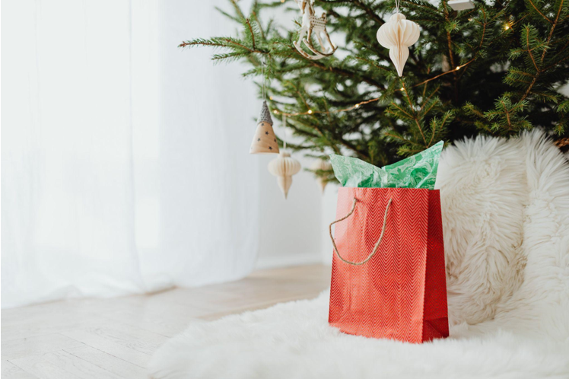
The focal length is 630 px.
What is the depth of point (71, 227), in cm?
151.2
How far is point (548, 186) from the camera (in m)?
1.048
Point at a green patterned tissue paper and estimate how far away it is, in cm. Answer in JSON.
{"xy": [391, 173], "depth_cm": 102.9}
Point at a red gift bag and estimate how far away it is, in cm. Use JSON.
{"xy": [389, 265], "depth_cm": 98.0}
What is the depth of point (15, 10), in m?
1.416
